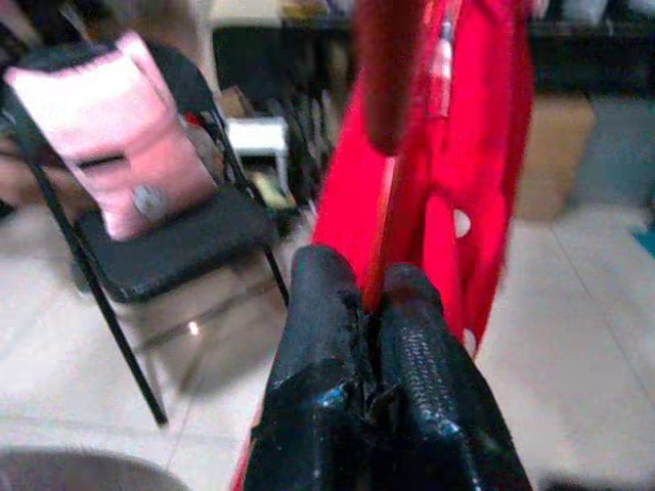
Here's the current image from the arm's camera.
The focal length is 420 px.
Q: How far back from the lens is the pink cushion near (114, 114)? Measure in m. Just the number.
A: 0.845
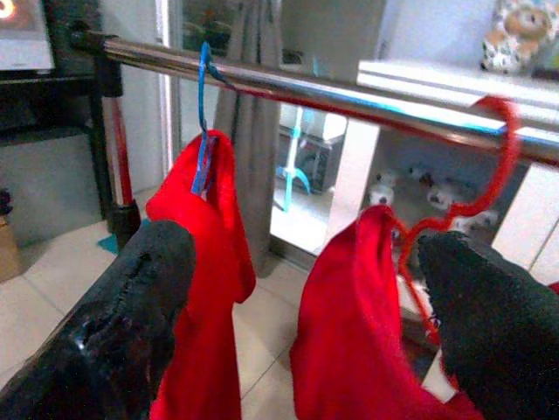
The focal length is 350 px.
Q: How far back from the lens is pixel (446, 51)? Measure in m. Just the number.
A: 0.858
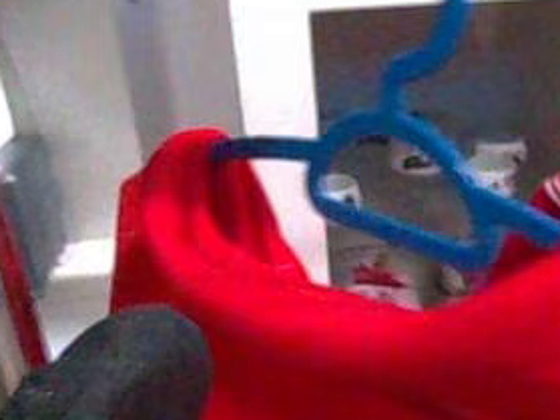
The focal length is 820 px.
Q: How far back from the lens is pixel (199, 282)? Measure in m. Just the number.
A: 0.242
